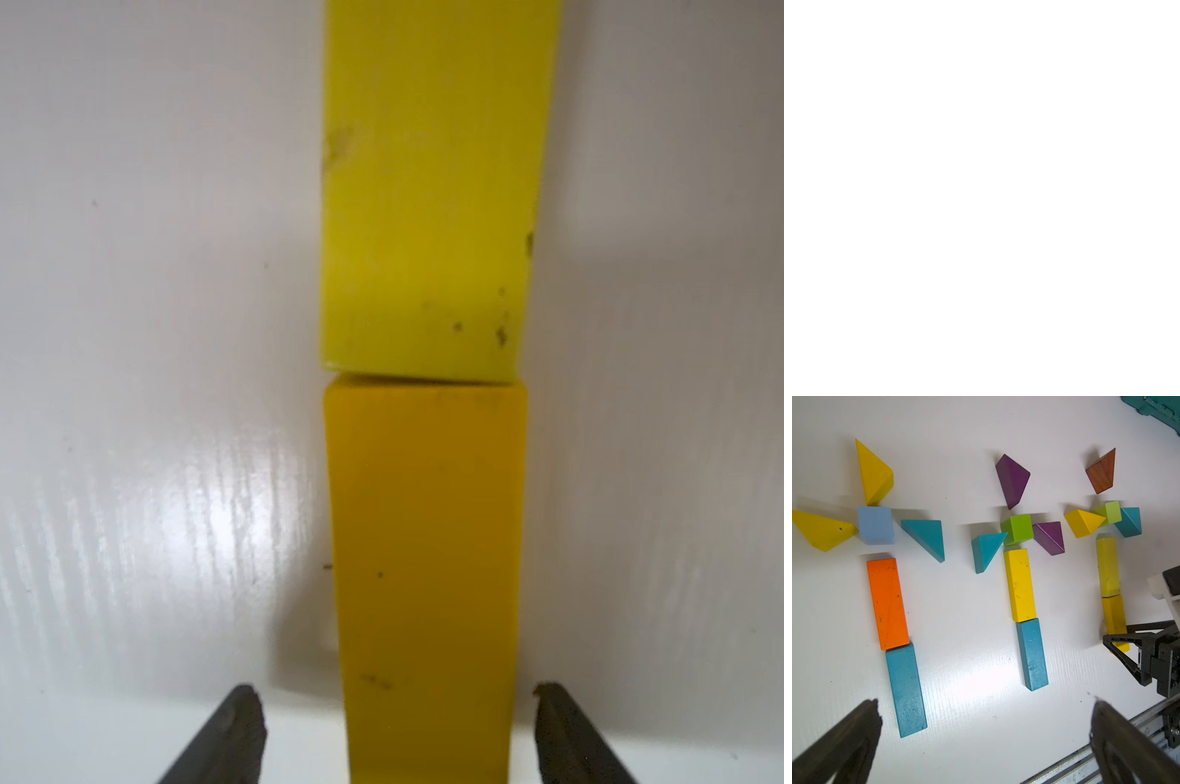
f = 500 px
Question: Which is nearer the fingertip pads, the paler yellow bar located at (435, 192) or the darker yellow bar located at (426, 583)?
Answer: the darker yellow bar

